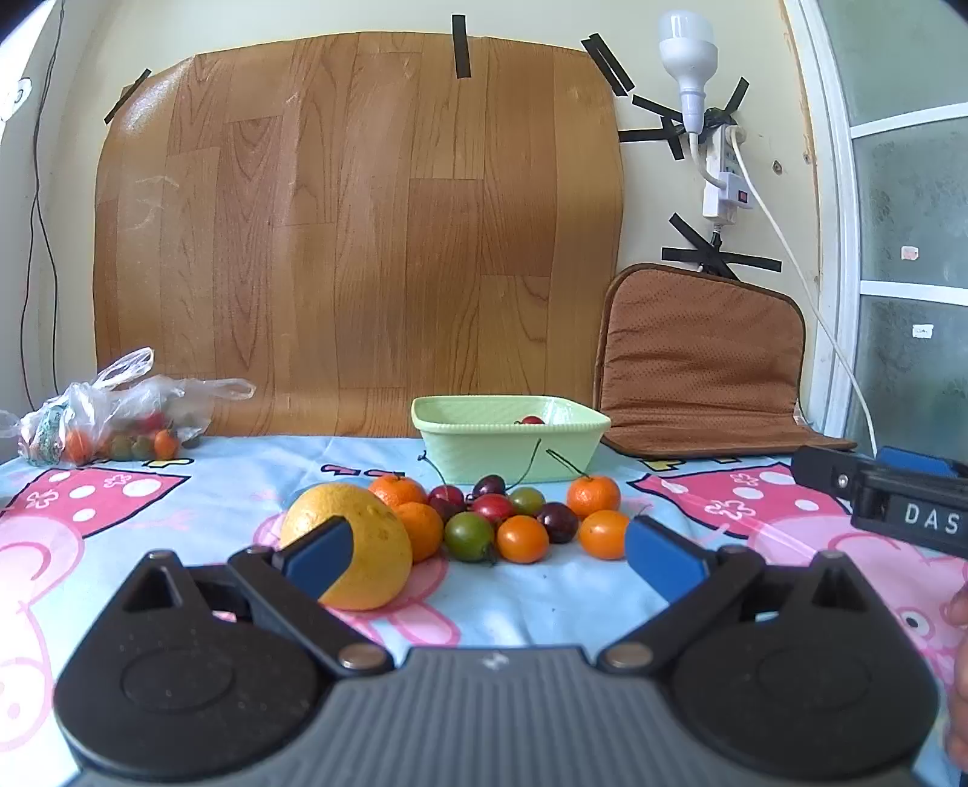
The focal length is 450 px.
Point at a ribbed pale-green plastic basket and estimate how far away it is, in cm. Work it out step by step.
Pixel: (512, 441)
Edge pixels: (422, 440), (599, 440)
Size in the image = 599 - 422 = 177 px
Actual size: about 15.2 cm
Depth = focal length * actual size / size in the image = 450 * 15.2 / 177 = 38.6 cm
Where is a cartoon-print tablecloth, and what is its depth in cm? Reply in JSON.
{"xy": [181, 502], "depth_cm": 29.2}
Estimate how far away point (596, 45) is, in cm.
48.2
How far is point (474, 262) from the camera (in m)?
0.525
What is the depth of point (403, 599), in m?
0.216
